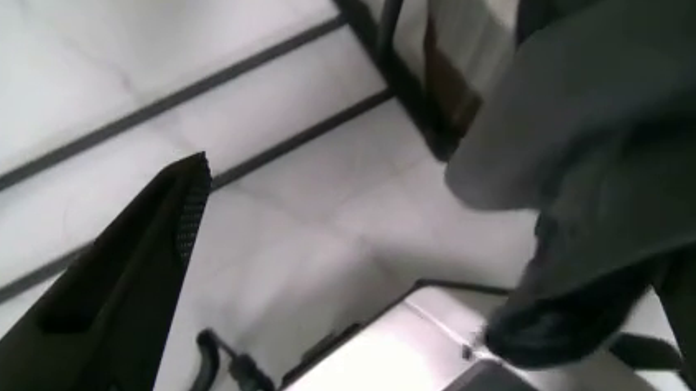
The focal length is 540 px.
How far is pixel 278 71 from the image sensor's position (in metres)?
0.828

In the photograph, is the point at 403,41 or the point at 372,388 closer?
the point at 372,388

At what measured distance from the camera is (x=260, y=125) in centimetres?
80.7

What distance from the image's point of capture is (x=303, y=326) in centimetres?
74.9

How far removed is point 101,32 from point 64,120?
15.1 cm

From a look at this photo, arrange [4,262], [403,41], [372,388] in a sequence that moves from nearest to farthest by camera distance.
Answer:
[372,388]
[4,262]
[403,41]

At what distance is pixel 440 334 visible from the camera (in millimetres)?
508

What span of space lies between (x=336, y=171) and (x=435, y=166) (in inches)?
5.92

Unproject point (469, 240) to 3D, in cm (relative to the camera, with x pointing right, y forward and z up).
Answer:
(18.2, 80.0, -6.7)

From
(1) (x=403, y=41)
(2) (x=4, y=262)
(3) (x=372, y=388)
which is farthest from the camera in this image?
(1) (x=403, y=41)

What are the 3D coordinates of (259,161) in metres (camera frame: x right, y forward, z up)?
(-0.128, 0.788, 0.050)

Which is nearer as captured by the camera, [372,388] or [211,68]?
[372,388]

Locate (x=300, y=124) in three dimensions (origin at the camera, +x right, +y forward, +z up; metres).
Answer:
(-0.071, 0.813, 0.109)

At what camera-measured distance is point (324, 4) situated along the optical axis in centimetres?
86.9

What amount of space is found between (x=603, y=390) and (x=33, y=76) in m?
0.851

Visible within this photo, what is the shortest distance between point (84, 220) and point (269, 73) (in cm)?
33.8

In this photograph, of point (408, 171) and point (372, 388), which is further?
point (408, 171)

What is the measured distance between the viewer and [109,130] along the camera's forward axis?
0.779 meters

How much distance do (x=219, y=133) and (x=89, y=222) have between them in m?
0.216

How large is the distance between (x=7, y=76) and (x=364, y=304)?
2.039 feet

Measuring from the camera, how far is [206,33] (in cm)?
84.2

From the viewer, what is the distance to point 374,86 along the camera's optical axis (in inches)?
33.01

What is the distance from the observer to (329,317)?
755mm
